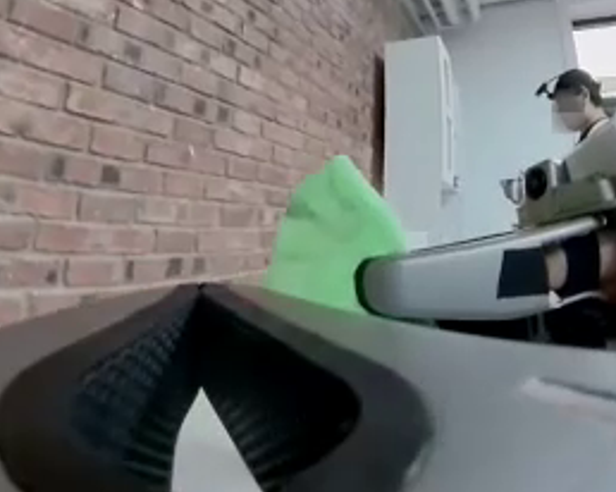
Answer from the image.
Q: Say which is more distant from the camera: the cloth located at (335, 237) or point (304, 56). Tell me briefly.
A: Comparing point (304, 56) and the cloth located at (335, 237), the more distant object is point (304, 56).
